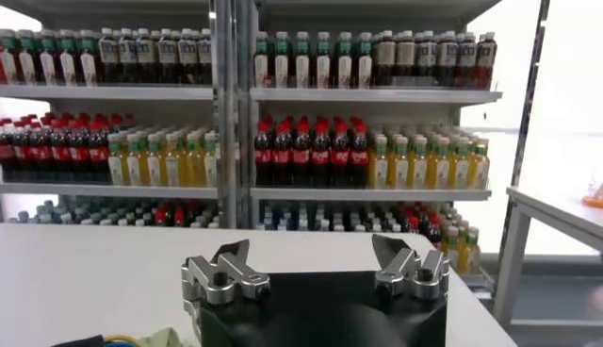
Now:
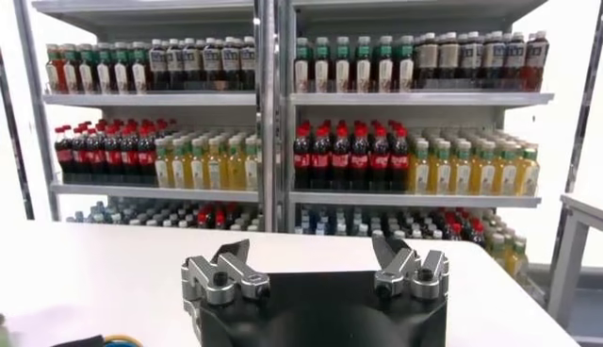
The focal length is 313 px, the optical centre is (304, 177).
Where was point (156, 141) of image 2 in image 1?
[109, 137]
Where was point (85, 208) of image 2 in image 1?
[30, 208]
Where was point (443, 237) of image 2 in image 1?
[402, 230]
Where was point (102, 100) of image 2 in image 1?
[47, 92]
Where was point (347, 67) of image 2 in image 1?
[307, 62]
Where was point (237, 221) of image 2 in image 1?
[198, 218]
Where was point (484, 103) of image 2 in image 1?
[439, 100]
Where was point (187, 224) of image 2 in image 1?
[145, 223]
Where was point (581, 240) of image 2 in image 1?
[524, 231]
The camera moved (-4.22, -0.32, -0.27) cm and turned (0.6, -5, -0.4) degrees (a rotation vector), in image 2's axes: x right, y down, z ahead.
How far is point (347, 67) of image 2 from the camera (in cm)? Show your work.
Same point in image 1: (307, 62)
Lens distortion: small
Corrected for the turn = (307, 62) rotated by (-0.6, 5, 0.4) degrees = (335, 65)
Disparity in x = 335 − 347 = -12 px
Pixels from centre = 335 − 304 = 31 px
Depth = (focal length × move right − pixels from centre × move ahead) / disparity = (313 × (-4.22) − 31 × (-0.27)) / (-12) = (-1320.86 − (-8.37)) / (-12) = -1312.49 / (-12) = 109.4 cm
